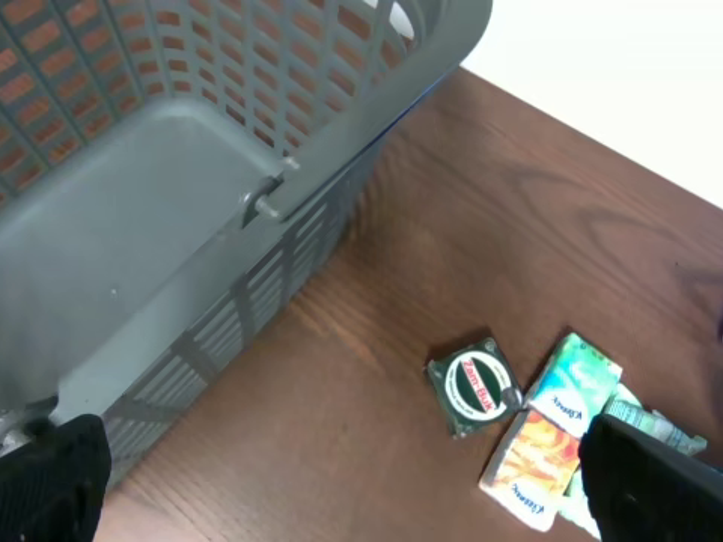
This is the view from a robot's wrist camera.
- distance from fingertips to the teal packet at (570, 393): 36.1 cm
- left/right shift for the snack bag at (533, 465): Right: 14.9 cm
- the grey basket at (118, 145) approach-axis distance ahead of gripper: 38.5 cm
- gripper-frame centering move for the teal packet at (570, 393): Right: 18.7 cm, down: 19.2 cm
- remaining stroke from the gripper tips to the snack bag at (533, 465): 20.0 cm
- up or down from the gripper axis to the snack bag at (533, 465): Down
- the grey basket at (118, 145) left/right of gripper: Left
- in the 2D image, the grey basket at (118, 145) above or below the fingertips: Above
